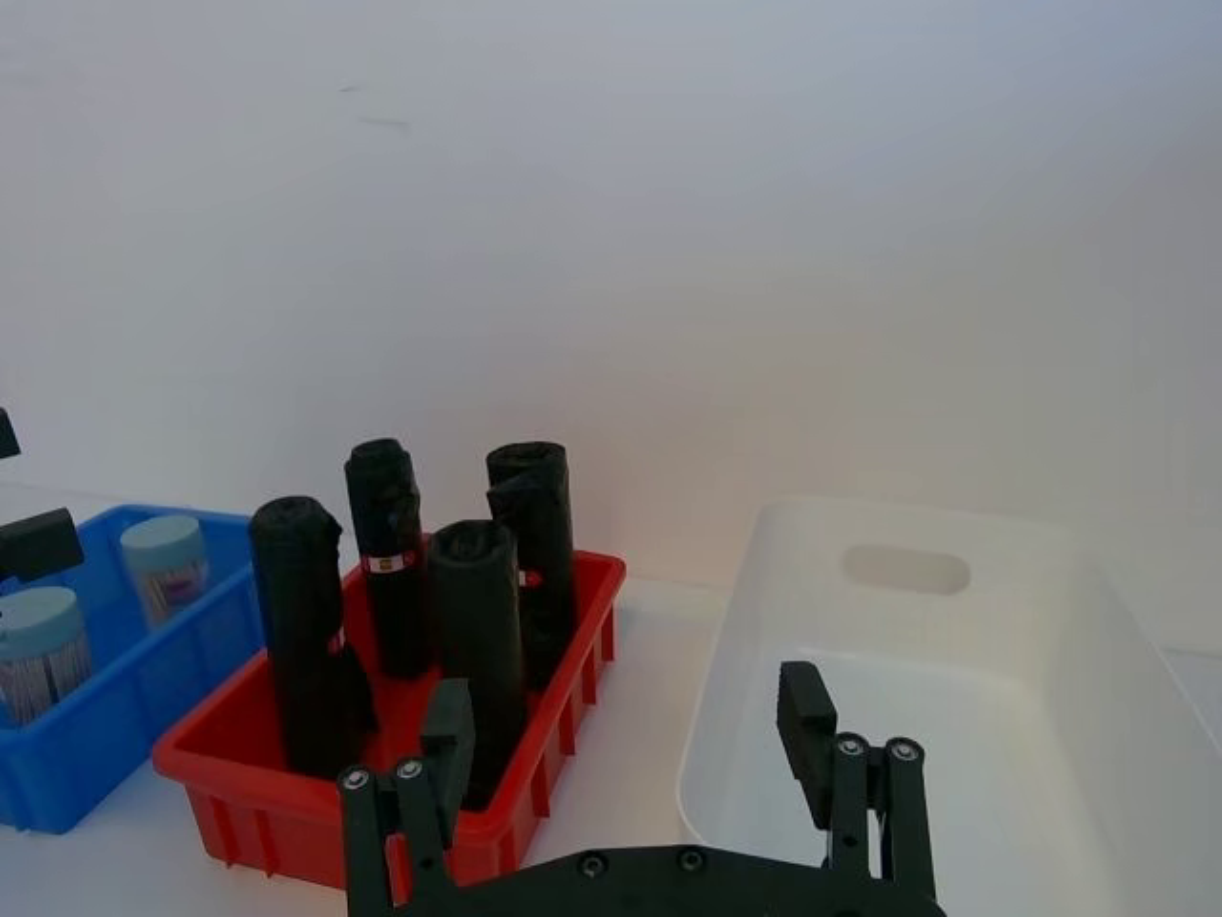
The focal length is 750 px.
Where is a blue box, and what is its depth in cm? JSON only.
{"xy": [62, 763], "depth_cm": 37.8}
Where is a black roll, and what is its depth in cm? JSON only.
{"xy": [325, 702], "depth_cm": 39.5}
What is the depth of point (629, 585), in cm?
62.1
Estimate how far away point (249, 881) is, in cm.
36.5
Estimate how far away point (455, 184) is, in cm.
54.9
